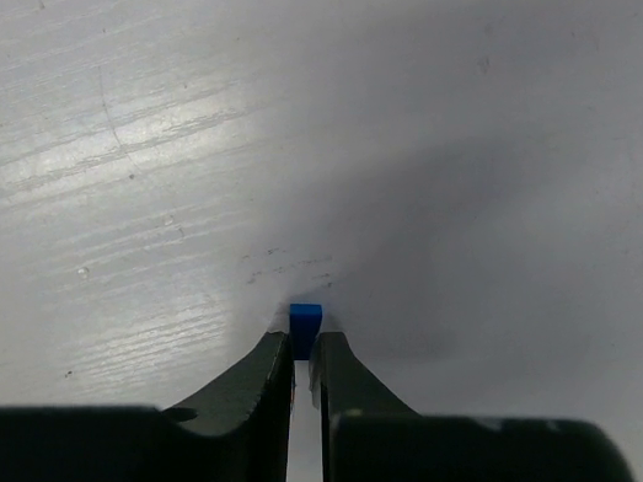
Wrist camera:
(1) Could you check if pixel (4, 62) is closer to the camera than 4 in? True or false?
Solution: False.
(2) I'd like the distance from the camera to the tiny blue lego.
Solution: 5.5 in.
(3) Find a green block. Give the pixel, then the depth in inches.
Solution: Not in view.
